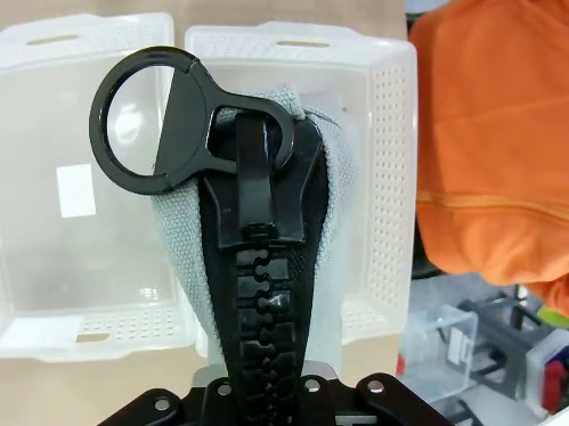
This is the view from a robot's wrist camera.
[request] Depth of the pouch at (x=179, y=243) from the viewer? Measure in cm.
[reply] Close to 10 centimeters.
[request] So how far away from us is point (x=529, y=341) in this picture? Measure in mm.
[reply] That's 1314 millimeters.
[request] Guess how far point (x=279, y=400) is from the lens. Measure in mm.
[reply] Close to 98 millimeters.
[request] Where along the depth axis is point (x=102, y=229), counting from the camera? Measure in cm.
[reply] The camera is 38 centimeters from point (x=102, y=229).
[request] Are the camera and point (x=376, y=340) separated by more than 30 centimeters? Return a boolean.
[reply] true
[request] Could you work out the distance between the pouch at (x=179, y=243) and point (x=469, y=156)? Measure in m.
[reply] They're about 0.39 meters apart.
